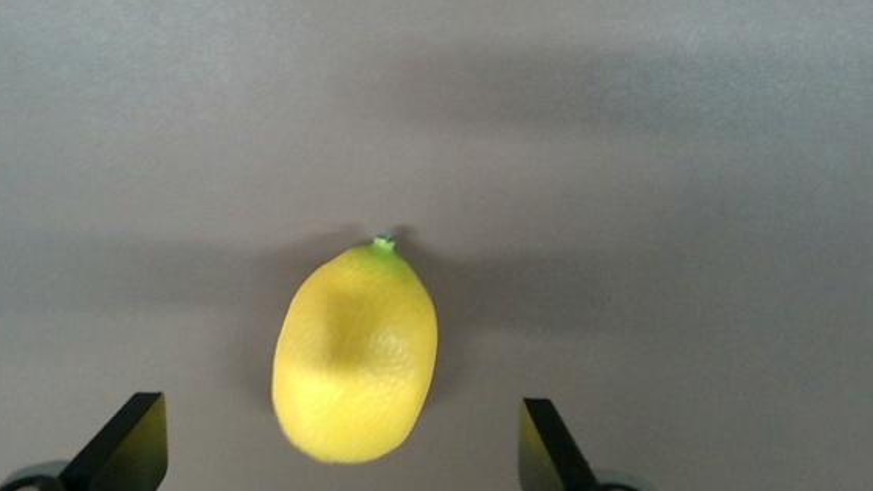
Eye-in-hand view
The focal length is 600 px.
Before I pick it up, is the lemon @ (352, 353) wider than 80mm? No
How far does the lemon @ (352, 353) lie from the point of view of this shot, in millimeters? 212mm
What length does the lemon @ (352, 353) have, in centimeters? 8.7cm
